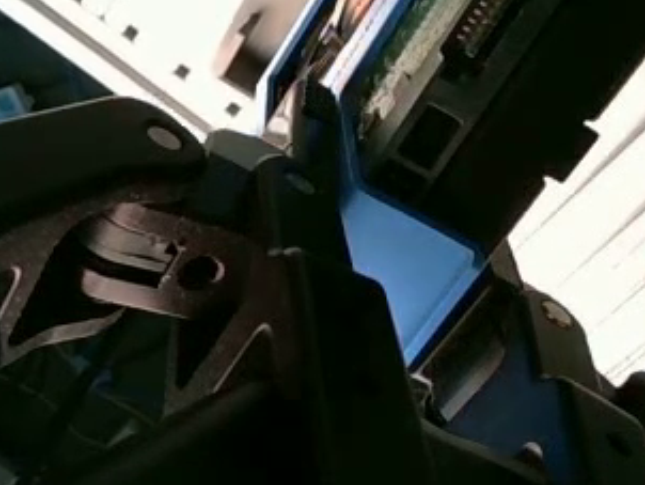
1. How far is the surface at (575, 54) away from the surface at (628, 402)? (in millimeters) Use a full sentence.
From the surface at (575, 54) to the surface at (628, 402) it is 53 millimetres.
2. Measure the surface at (408, 259) to the surface at (419, 122), straight line. (in millimeters) Use a full sentence.
A string stretched from the surface at (408, 259) to the surface at (419, 122) would measure 22 millimetres.
3. How much distance separates the camera from the surface at (524, 201)? (in millimeters) Use a full sentence.
In this image, the depth of the surface at (524, 201) is roughly 136 millimetres.
4. Range to the surface at (628, 402)? (in millimeters) Use a full sentence.
The surface at (628, 402) appears at a camera distance of 127 millimetres.
5. Which of the surface at (291, 357) or the surface at (507, 379) is the shorter distance from the camera? Use a full sentence.
For the surface at (291, 357) versus the surface at (507, 379), closer to the camera is the surface at (291, 357).
